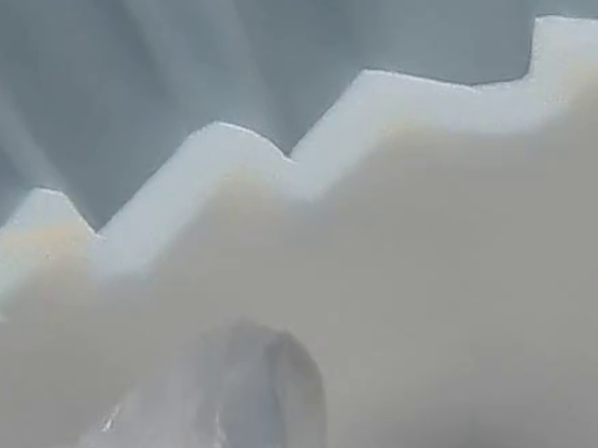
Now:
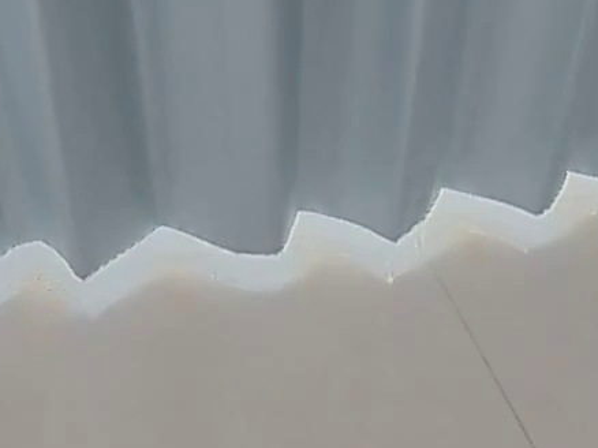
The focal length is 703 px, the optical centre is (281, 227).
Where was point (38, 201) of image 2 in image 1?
[216, 74]
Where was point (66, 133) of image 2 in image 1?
out of view
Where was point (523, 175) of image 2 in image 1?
out of view
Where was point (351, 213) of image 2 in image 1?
out of view
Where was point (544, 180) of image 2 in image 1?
out of view
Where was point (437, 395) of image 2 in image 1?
out of view
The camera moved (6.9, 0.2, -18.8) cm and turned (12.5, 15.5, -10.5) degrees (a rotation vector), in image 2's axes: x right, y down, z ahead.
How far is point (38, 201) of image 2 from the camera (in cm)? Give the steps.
Same point in image 1: (216, 74)
Lens distortion: too large to triangulate
Depth by eye ≈ 84.3 cm
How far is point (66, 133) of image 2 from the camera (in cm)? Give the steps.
Same point in image 1: out of view, so can't triangulate
Depth by eye ≈ 74.2 cm
